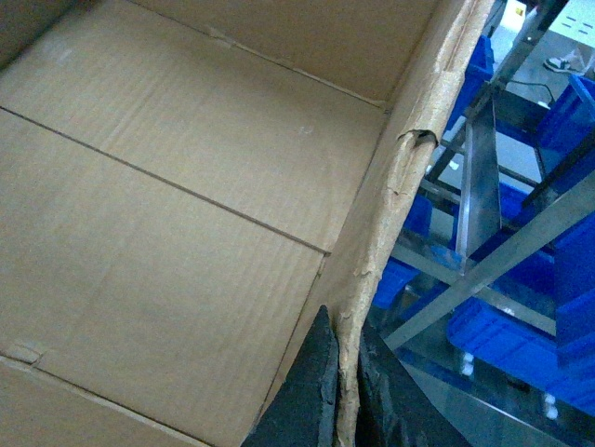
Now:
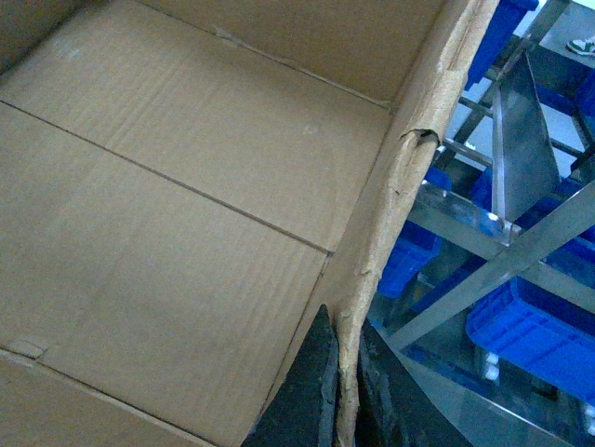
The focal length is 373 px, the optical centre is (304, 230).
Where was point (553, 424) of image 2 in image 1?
[519, 410]
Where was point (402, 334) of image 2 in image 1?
[393, 338]
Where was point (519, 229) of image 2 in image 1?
[472, 262]
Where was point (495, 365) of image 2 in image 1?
[471, 363]
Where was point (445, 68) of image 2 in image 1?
moved
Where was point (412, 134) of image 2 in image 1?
moved
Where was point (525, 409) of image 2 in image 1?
[496, 399]
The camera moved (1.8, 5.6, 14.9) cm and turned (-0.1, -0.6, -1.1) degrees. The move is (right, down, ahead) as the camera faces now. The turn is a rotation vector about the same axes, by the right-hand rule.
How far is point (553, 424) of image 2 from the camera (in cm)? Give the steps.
Match in image 1: (519, 410)
Lens distortion: small
With the camera's turn undone = (519, 410) rotated by (0.1, 0.6, 1.1) degrees = (521, 414)
Parallax in x = 521 - 553 = -32 px
Pixels from centre = 521 - 304 = 217 px
Depth = (focal length * move right - pixels from centre * move ahead) / parallax = (373 * 1.8 - 217 * 14.9) / (-32) = (671.4 - 3233.3) / (-32) = -2561.9 / (-32) = 80.1 cm
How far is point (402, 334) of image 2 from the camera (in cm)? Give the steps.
Match in image 1: (393, 338)
Lens distortion: small
With the camera's turn undone = (393, 338) rotated by (0.1, 0.6, 1.1) degrees = (395, 339)
Parallax in x = 395 - 402 = -7 px, too small to triangulate
Estimated depth: about 71.5 cm
